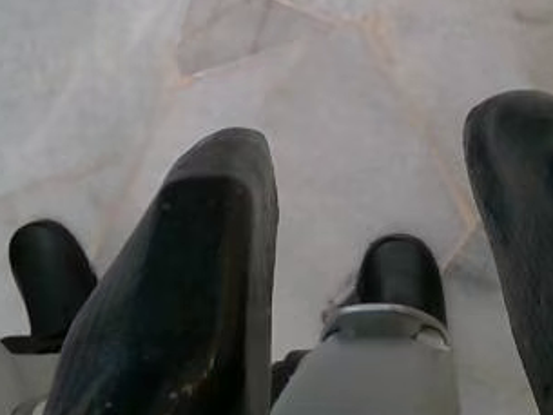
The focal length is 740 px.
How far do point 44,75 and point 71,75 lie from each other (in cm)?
2.7

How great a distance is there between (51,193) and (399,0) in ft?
1.202

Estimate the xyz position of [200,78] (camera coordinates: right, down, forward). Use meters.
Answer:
(-0.070, -0.117, 0.658)

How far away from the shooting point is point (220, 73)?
655mm

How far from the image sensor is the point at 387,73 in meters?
0.631

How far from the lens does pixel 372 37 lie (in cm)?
62.9

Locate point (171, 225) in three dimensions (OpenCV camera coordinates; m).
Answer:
(-0.010, 0.002, 0.067)

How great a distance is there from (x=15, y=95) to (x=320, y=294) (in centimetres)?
34.1

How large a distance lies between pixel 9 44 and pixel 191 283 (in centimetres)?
68.9

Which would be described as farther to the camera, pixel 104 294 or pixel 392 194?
pixel 392 194

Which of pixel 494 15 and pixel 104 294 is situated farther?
pixel 494 15

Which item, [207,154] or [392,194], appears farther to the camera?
[392,194]

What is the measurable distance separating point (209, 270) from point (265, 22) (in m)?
0.605

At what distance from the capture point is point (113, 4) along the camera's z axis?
2.179ft

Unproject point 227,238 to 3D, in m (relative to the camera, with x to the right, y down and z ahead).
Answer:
(-0.004, 0.003, 0.066)

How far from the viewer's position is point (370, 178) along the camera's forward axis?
0.644 metres

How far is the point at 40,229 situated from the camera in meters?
0.687

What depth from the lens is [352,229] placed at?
2.142ft

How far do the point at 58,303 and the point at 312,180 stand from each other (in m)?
0.249

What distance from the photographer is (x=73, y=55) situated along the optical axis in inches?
26.59

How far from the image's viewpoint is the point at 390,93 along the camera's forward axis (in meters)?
0.632
